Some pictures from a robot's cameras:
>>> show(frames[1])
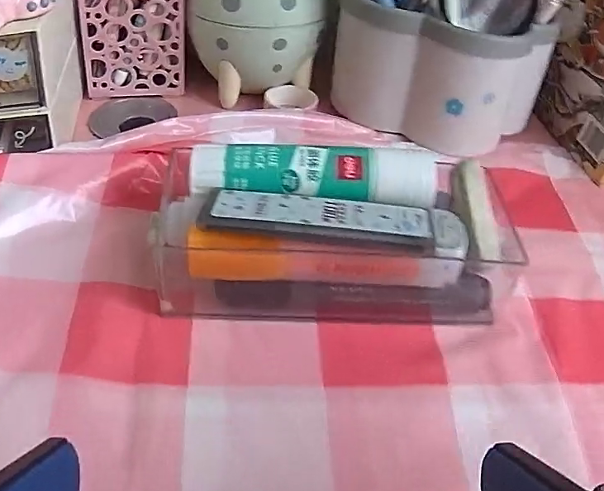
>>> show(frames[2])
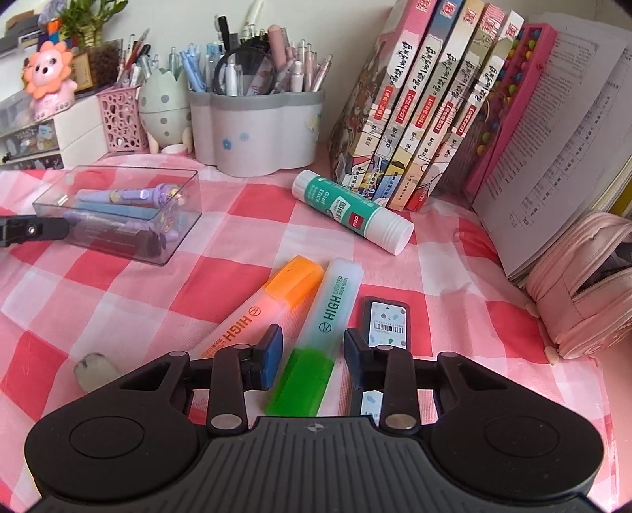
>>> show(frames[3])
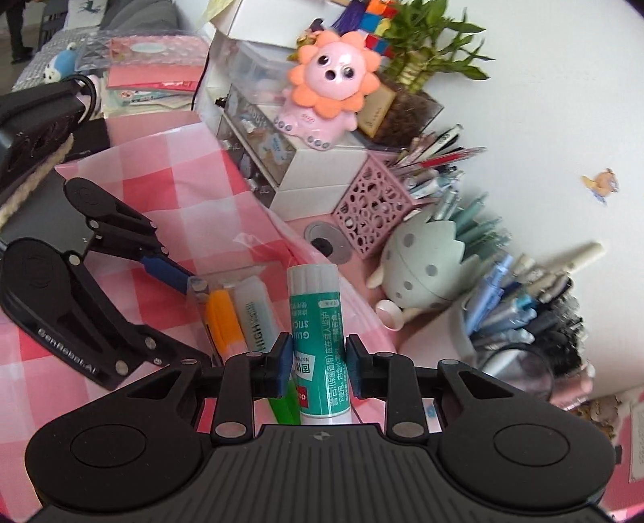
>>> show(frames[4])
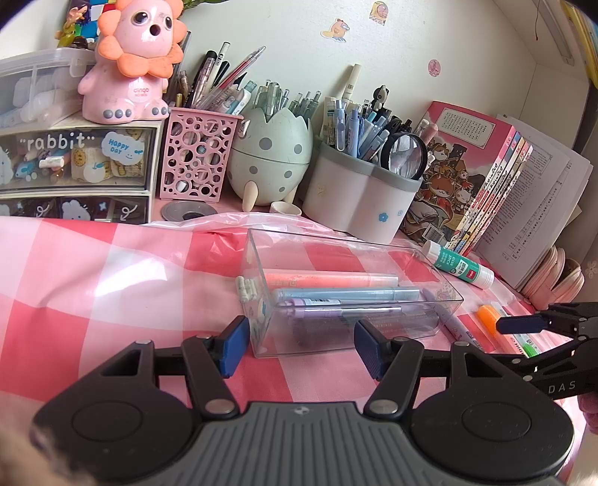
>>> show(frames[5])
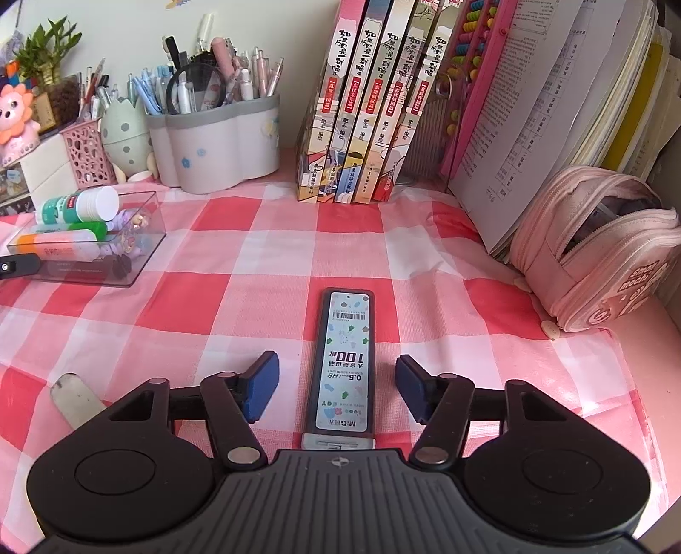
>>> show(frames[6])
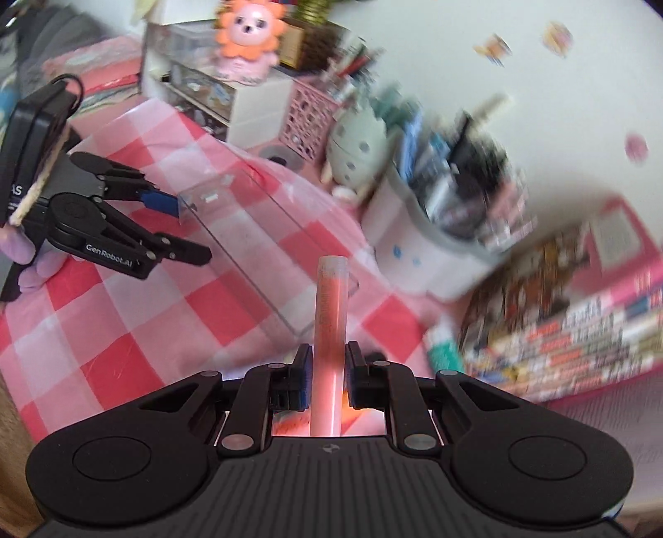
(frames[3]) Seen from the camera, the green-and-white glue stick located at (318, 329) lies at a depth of 13 centimeters.
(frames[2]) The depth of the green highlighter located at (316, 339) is 16 centimeters.
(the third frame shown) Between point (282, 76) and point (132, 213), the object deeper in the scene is point (282, 76).
